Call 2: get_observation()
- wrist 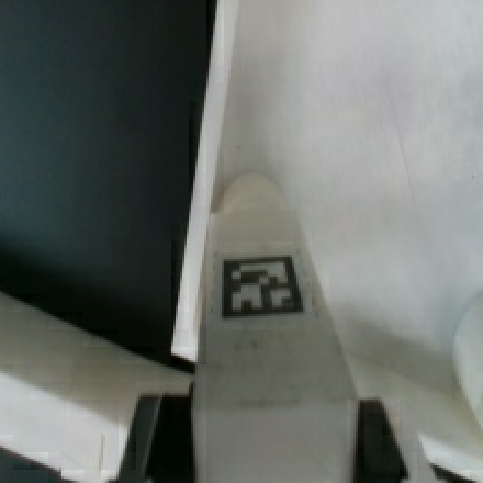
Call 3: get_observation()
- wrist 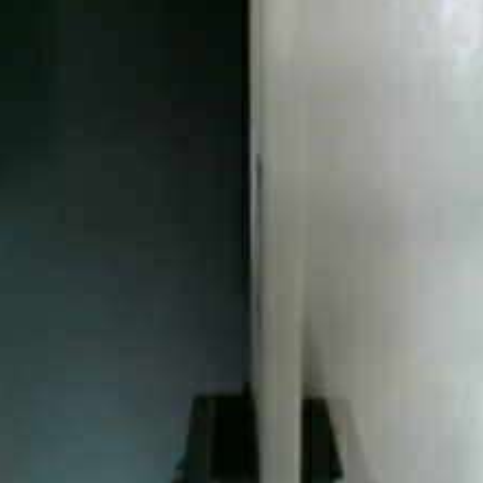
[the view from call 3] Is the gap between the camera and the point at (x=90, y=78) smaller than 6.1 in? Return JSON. {"estimate": true}
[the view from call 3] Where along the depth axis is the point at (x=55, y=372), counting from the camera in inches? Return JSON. {"estimate_in": 4.3}
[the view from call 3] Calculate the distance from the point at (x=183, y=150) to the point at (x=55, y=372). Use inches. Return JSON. {"estimate_in": 2.2}
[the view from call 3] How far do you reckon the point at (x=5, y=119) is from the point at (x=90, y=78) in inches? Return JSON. {"estimate_in": 1.0}
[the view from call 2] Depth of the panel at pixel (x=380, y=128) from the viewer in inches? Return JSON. {"estimate_in": 5.7}
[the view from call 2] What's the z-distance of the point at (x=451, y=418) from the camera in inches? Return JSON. {"estimate_in": 6.2}
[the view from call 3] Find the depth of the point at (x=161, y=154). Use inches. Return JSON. {"estimate_in": 3.8}
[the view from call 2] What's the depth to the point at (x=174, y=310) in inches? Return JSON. {"estimate_in": 6.3}
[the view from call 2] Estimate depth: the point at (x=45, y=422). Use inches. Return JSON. {"estimate_in": 5.4}
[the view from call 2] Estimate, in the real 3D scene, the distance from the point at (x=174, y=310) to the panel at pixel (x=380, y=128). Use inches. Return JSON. {"estimate_in": 4.0}
